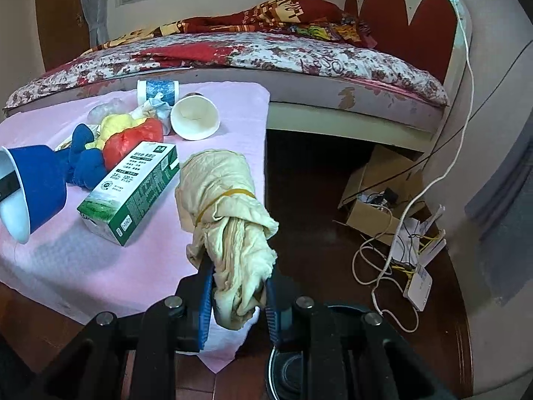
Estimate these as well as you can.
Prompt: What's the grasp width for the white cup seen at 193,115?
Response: 7.0 centimeters

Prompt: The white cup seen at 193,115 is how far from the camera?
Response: 31.9 centimeters

